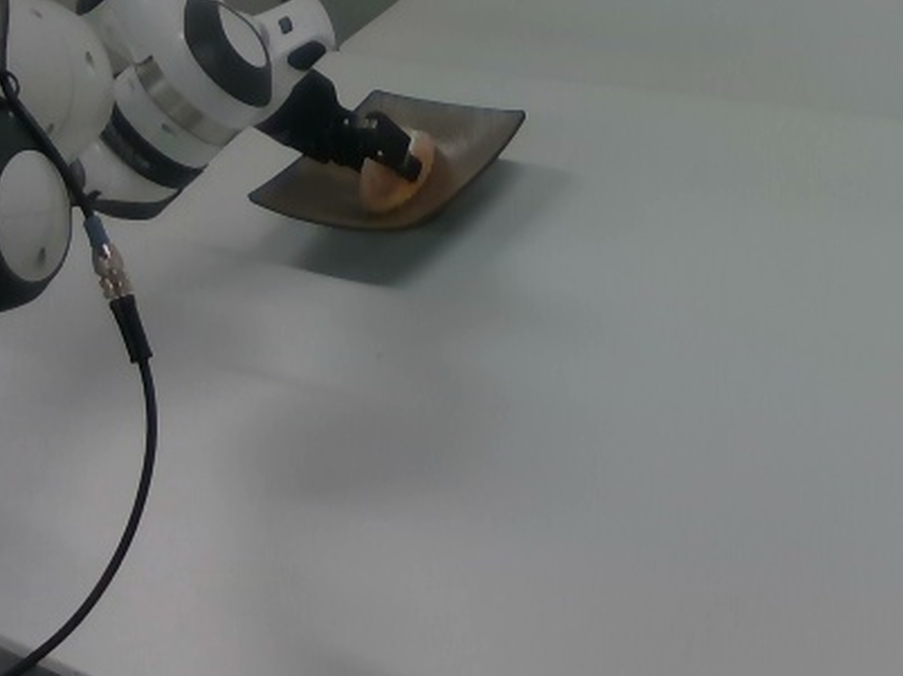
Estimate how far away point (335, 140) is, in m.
1.277
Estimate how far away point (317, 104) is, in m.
1.237
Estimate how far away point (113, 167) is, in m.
1.060
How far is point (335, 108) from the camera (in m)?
1.254
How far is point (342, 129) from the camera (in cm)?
125.9
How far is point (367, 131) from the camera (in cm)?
125.1
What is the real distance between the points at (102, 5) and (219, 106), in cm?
12.8
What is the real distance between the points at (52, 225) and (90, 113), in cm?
17.2
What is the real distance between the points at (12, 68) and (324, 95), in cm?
46.7
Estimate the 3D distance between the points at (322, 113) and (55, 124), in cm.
41.7
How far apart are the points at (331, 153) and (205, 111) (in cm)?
26.4
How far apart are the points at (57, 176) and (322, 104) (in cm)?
52.0
